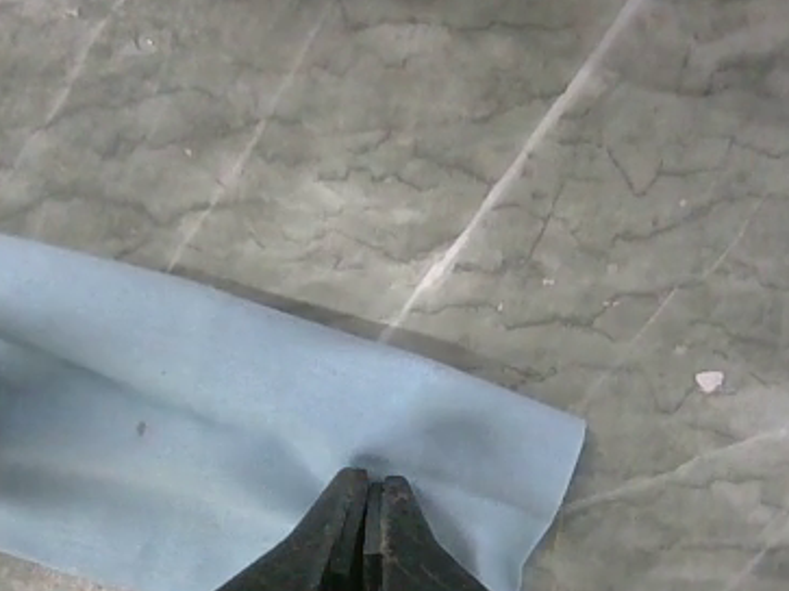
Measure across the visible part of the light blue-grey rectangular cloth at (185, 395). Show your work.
True size ≈ 5.9 cm
Edges: (125, 588), (218, 291)
Size in the image = √((218 − 125)² + (588 − 291)²) = 311 px
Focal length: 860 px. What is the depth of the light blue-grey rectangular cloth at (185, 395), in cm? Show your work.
Distance from the camera = focal length × true size ÷ size in the image = 860 × 5.9 ÷ 311 = 16.3 cm
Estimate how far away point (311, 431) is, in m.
0.152
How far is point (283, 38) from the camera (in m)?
0.149
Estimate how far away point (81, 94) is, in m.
0.154
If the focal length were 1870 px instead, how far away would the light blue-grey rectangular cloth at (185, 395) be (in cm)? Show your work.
Distance from the camera = focal length × true size ÷ size in the image = 1870 × 5.9 ÷ 311 = 35.5 cm
